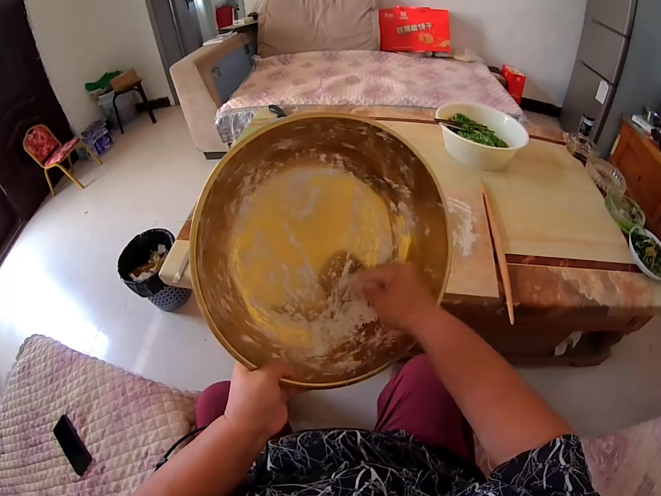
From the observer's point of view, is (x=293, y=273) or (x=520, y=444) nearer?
(x=520, y=444)

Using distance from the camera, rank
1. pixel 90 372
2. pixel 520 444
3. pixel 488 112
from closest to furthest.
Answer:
pixel 520 444 → pixel 90 372 → pixel 488 112

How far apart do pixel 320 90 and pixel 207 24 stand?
328.6cm

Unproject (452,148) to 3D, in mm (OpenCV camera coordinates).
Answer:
(393, -323, 953)

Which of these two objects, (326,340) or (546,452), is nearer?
(546,452)

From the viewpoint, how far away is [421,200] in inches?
16.28

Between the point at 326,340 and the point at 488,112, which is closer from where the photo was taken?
the point at 326,340

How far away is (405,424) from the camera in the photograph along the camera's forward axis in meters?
0.497

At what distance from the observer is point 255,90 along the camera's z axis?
1.586m

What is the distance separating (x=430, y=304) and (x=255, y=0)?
2.600 m

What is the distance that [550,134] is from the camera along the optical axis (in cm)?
105.2

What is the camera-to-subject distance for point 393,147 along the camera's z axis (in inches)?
14.75

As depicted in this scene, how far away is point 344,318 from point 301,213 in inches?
6.15

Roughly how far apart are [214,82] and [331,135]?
1.526m

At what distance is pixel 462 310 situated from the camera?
2.143ft

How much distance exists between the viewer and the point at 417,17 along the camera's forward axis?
1705 mm

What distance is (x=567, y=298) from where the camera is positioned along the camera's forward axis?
1.950ft

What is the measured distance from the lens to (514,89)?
6.147ft

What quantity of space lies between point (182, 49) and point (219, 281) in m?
3.245

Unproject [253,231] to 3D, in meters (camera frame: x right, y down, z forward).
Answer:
(-0.094, -0.021, 0.386)

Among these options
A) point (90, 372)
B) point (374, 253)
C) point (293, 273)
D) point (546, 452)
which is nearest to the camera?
point (546, 452)

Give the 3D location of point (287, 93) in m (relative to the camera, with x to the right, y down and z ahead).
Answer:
(-0.224, -0.803, 1.530)

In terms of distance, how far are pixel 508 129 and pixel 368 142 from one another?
2.511 feet
